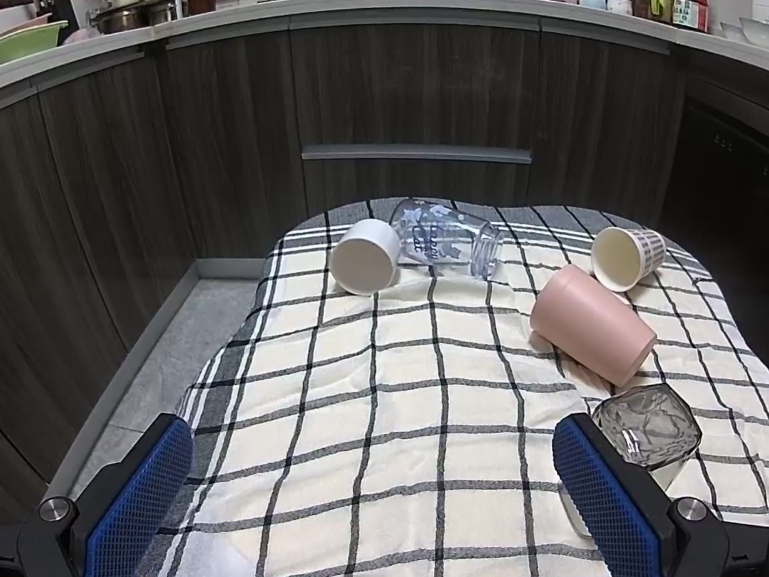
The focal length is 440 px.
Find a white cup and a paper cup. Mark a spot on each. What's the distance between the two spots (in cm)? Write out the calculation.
White cup: pixel (363, 261), depth: about 44.7 cm
Paper cup: pixel (625, 257), depth: about 43.9 cm
Gap in the image plane: about 29.6 cm
Depth gap = 44.7 - 43.9 = 0.8 cm
Straight-line distance = sqrt(gap in the image plane^2 + depth gap^2) = sqrt(29.6^2 + 0.8^2) = 29.6 cm
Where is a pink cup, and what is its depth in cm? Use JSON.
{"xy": [577, 315], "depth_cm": 34.9}
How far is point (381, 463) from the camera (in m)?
0.300
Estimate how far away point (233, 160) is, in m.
1.119
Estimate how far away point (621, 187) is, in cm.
103.0
